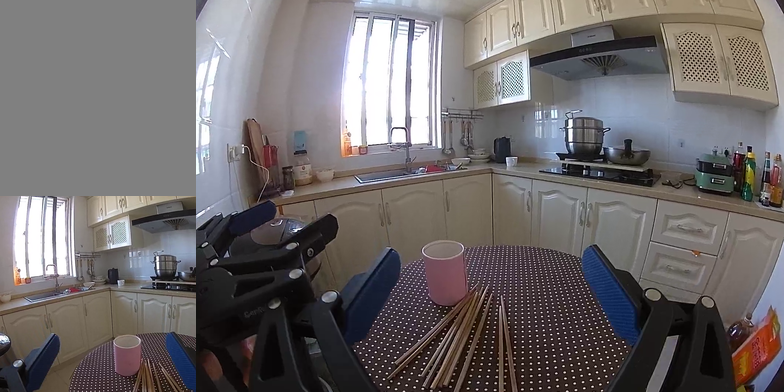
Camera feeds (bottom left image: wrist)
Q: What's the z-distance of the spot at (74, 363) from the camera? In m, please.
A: Roughly 1.318 meters from the viewpoint.
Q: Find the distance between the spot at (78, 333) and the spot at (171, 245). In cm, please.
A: About 153.0 centimeters.
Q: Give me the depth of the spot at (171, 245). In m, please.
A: Roughly 1.485 meters.
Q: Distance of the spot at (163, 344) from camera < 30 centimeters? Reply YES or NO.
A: NO
